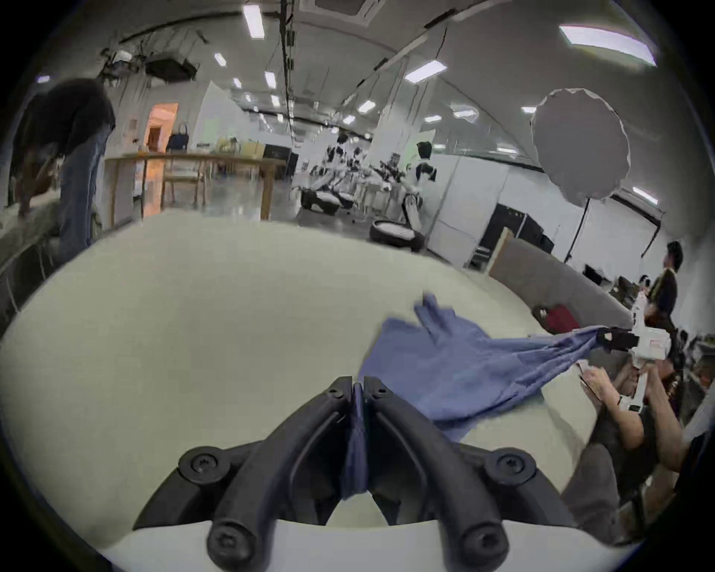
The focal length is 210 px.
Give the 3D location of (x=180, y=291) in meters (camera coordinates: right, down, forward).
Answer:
(-0.359, 0.010, 0.331)

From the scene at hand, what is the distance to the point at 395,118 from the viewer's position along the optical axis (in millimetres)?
4614

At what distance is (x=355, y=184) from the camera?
4.651 m

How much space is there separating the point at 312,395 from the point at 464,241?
3.211 m

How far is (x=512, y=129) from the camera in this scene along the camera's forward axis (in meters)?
5.002

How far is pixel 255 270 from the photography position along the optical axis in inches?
19.58

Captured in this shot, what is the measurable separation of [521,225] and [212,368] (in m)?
4.844

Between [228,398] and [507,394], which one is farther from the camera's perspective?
[507,394]

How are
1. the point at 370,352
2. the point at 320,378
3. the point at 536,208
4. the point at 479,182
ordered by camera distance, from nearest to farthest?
the point at 320,378 → the point at 370,352 → the point at 479,182 → the point at 536,208

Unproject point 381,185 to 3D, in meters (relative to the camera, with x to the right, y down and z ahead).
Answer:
(0.447, -1.891, 3.638)

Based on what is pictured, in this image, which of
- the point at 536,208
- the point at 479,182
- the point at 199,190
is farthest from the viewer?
the point at 536,208

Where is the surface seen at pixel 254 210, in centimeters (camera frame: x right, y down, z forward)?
(-153.5, -112.7, 278.0)

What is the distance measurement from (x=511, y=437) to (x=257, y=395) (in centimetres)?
42.2

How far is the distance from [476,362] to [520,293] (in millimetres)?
1016

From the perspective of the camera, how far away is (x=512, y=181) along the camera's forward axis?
5.730 meters

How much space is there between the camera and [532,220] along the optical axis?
326.0 cm

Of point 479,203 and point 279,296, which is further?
point 479,203

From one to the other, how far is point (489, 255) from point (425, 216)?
5.381 ft

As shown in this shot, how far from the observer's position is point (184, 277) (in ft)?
1.218

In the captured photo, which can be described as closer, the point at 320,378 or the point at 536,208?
the point at 320,378

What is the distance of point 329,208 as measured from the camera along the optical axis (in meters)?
3.571

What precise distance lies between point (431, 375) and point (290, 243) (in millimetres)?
627

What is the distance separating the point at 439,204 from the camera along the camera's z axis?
10.852ft
